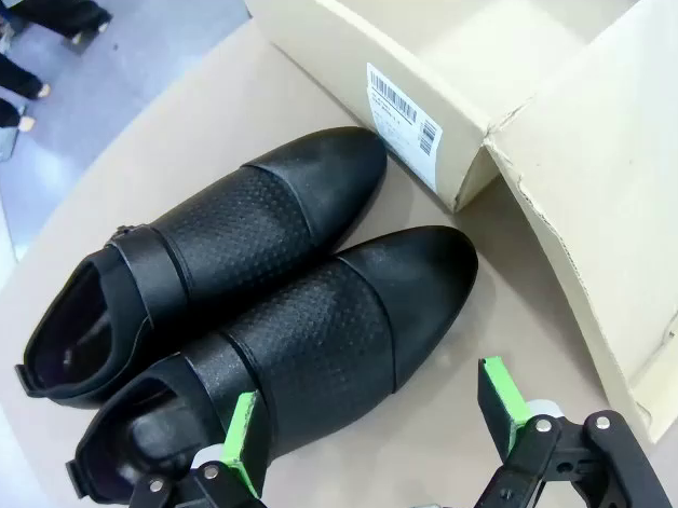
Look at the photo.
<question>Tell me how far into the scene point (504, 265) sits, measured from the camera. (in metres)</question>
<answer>0.233 m</answer>
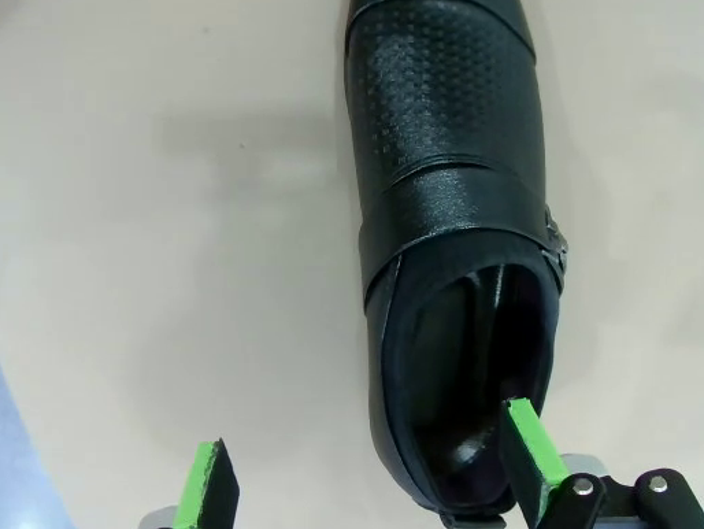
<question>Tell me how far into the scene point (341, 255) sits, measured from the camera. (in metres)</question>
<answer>0.238 m</answer>
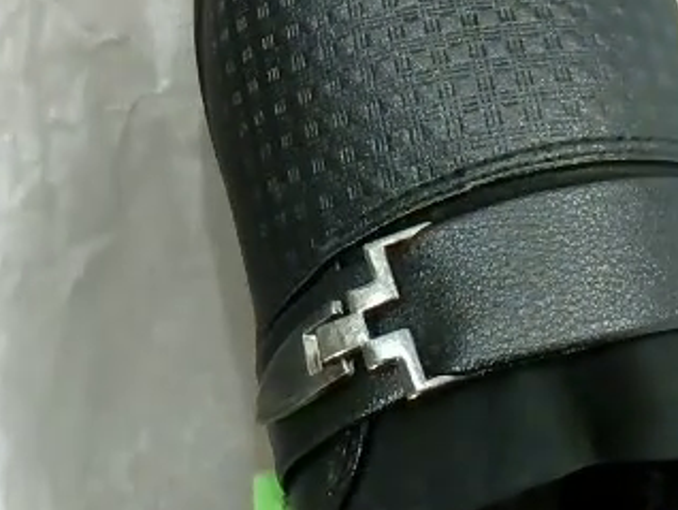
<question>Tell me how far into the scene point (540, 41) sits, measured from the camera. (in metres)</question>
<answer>0.110 m</answer>
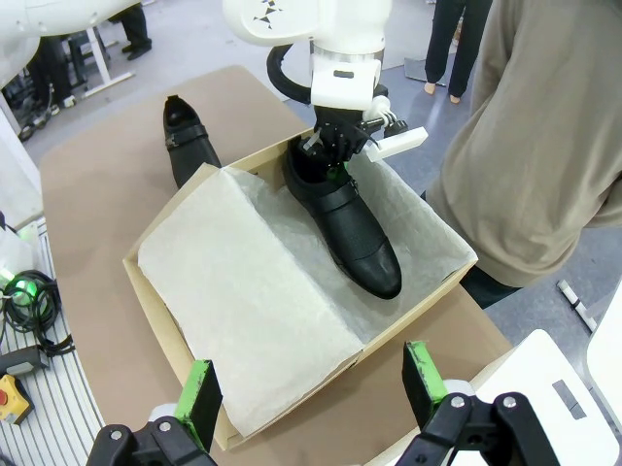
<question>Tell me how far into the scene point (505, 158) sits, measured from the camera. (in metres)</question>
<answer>0.416 m</answer>
